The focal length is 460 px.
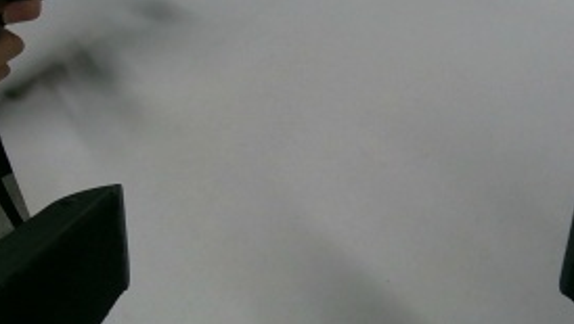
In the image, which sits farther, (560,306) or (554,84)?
(554,84)

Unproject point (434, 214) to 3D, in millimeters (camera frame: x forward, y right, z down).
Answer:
(175, 57, 20)

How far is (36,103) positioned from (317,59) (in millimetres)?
241

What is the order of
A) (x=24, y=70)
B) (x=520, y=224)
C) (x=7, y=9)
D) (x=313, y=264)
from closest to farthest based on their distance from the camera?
1. (x=520, y=224)
2. (x=313, y=264)
3. (x=7, y=9)
4. (x=24, y=70)

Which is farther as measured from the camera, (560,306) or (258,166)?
(258,166)

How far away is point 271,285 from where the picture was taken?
0.606 feet

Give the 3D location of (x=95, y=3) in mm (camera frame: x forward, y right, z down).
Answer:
(451, -188, -157)

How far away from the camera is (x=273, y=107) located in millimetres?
251

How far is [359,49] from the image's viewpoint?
0.830 feet

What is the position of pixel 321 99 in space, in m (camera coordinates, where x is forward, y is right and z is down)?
(0.241, 0.018, -0.033)

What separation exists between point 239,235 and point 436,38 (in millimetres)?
141

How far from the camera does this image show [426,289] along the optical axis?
15.9 cm

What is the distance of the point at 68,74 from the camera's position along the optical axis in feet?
1.243

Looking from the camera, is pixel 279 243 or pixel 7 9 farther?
pixel 7 9

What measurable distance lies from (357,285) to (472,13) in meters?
0.157

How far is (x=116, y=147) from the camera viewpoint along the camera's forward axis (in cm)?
28.7

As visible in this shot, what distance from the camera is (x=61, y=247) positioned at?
0.064m

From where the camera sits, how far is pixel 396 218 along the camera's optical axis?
0.181m

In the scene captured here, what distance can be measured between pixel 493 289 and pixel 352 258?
0.051m

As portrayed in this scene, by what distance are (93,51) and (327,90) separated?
240 millimetres

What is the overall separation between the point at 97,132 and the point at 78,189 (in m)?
0.047

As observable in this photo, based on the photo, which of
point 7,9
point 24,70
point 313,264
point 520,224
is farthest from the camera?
point 24,70

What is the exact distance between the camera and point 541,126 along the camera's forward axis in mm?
180
